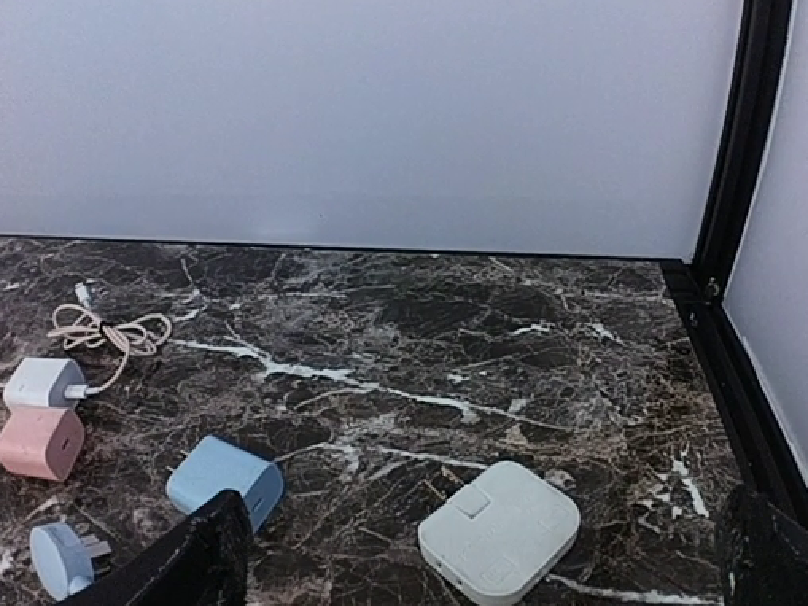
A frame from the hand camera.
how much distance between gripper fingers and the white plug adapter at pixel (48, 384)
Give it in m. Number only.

0.311

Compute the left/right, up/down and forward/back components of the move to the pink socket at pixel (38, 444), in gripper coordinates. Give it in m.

0.242 left; 0.101 down; 0.086 forward

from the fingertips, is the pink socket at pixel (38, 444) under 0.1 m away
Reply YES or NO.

NO

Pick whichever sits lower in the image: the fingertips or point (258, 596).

point (258, 596)

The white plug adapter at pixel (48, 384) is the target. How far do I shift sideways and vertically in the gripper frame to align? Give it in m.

0.266 left; 0.095 down

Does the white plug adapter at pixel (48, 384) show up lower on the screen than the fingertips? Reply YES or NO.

NO

